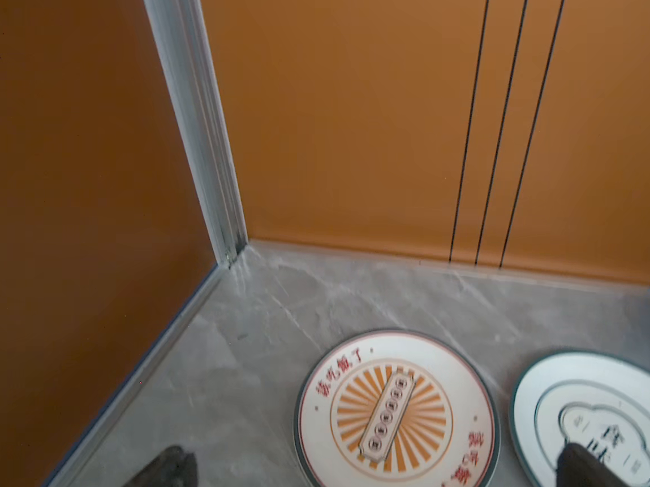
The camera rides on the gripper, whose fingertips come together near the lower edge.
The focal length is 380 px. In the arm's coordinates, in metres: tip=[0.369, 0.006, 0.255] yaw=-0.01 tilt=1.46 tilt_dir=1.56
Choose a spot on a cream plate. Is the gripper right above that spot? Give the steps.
Cream plate: at (396, 438)
Where the gripper would land: below the image
Offset right in the image ≈ 0.038 m
Offset up in the image ≈ 0.143 m
Image right, in the arm's axes = (cos(yaw), sin(yaw)) = (cos(-0.01), sin(-0.01)) = (1.000, -0.010)
Image up, in the arm's axes = (-sin(yaw), cos(yaw)) = (0.010, 1.000)
Move = offset right · image right + offset up · image up = 0.038 · (1.000, -0.010) + 0.143 · (0.010, 1.000) = (0.039, 0.143) m
Goal = tip + move = (0.369, 0.006) + (0.039, 0.143) = (0.408, 0.149) m
Length of the move = √(0.039² + 0.143²) = 0.148 m
Lined up (within 0.02 m)? 0.148 ≥ 0.02, so no
